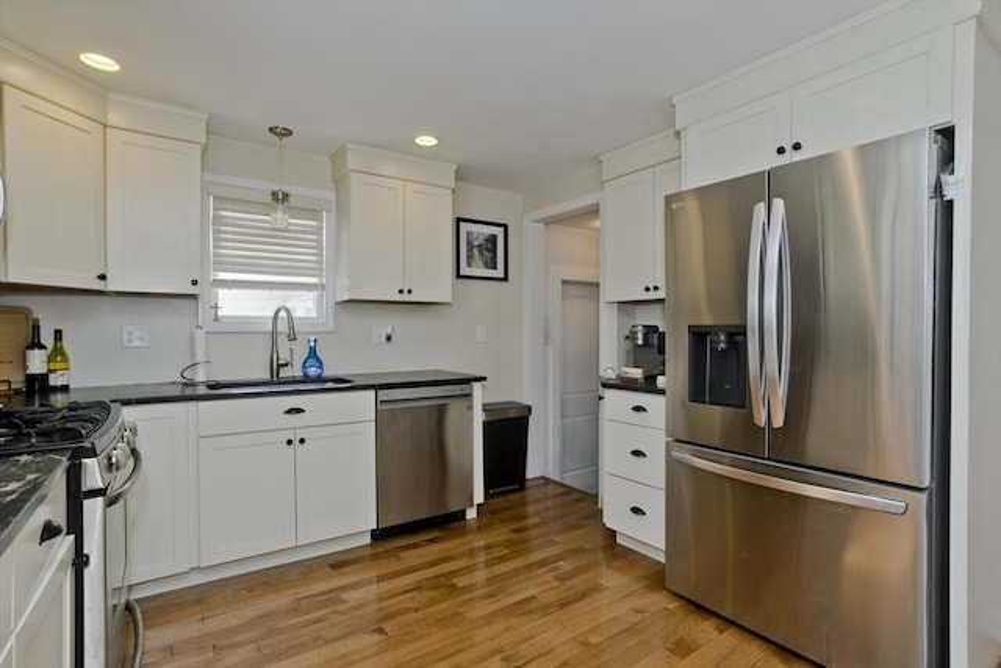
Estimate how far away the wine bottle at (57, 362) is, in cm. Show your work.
Opposite edges: (59, 328), (58, 390)
Physical size ≈ 29.2 cm
Apparent size = √((59 - 58)² + (390 - 328)²) = 62 px
Focal length ≈ 520 px
Distance = focal length · physical size / apparent size = 520 · 29.2 / 62 = 244.9 cm
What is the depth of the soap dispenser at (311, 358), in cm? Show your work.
Opposite edges: (313, 336), (313, 380)
Physical size ≈ 26.6 cm
Apparent size = 380 - 336 = 44 px
Distance = focal length · physical size / apparent size = 520 · 26.6 / 44 = 314.4 cm
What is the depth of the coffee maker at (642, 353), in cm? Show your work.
Opposite edges: (646, 324), (646, 377)
Physical size ≈ 34.6 cm
Apparent size = 377 - 324 = 53 px
Distance = focal length · physical size / apparent size = 520 · 34.6 / 53 = 339.5 cm
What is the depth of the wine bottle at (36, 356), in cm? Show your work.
Opposite edges: (36, 318), (36, 394)
Physical size ≈ 34.6 cm
Apparent size = 394 - 318 = 76 px
Distance = focal length · physical size / apparent size = 520 · 34.6 / 76 = 236.7 cm
